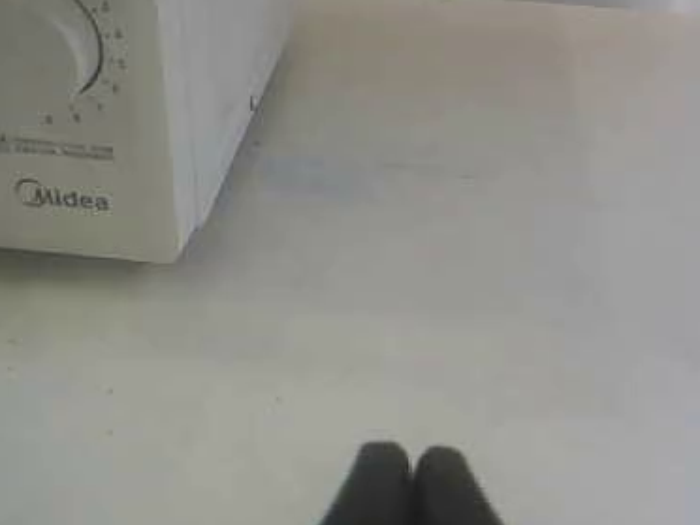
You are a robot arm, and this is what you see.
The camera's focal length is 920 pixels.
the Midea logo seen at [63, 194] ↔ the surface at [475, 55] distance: 13.0 inches
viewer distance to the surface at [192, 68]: 14.5 inches
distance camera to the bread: No bread in view
